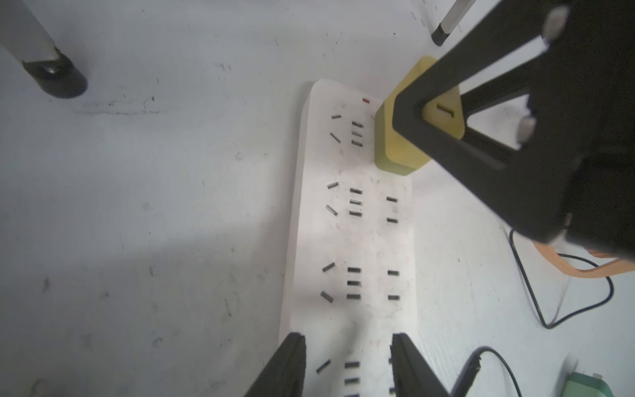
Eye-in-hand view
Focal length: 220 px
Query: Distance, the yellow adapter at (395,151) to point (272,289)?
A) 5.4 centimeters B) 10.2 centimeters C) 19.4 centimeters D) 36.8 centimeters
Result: B
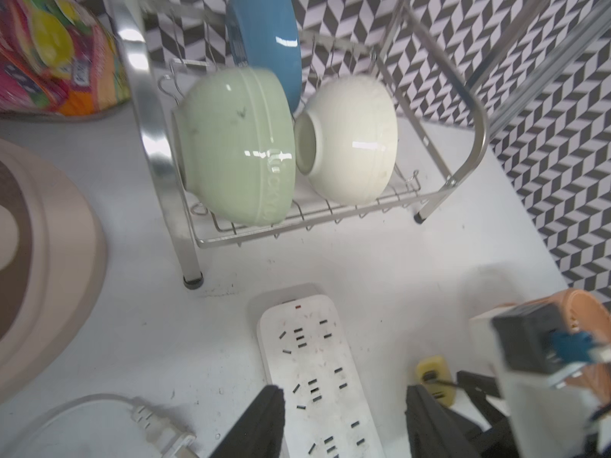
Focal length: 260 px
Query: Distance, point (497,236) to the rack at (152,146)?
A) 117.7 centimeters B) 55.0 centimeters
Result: B
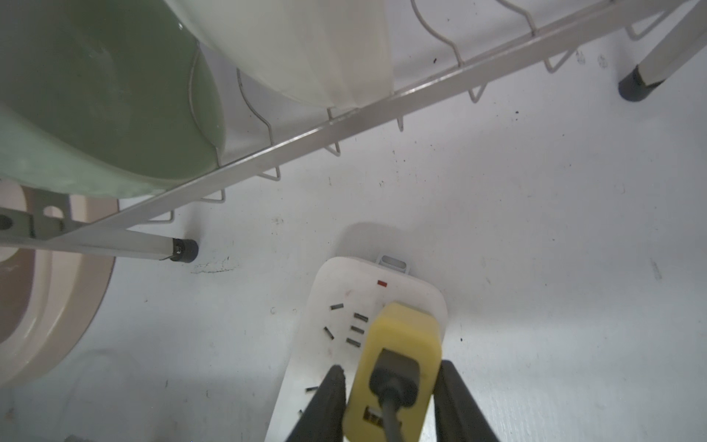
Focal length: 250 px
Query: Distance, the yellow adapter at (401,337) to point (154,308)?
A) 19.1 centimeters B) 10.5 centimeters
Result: A
